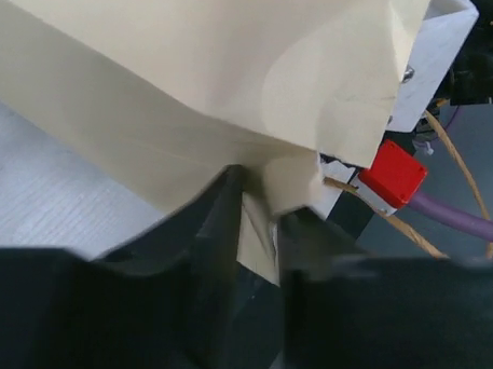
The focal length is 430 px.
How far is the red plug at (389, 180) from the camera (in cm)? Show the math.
Physical span: about 1.8 cm
Edges: (378, 195), (409, 154)
Apparent span = sqrt((409 - 378)^2 + (195 - 154)^2) = 51 px
Depth = focal length * physical span / apparent span = 430 * 1.8 / 51 = 15.2 cm
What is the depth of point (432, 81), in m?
0.132
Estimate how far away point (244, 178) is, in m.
0.146
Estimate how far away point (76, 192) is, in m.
0.303
